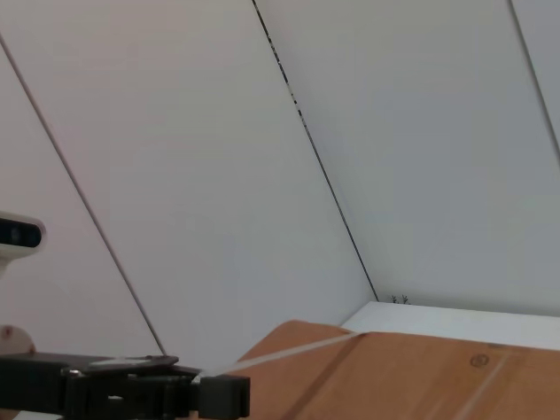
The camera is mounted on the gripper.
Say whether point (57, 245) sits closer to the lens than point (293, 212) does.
yes
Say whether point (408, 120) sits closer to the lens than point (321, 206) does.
yes
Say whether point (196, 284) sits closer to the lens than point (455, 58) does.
no
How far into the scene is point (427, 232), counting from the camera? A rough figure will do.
roughly 85 cm
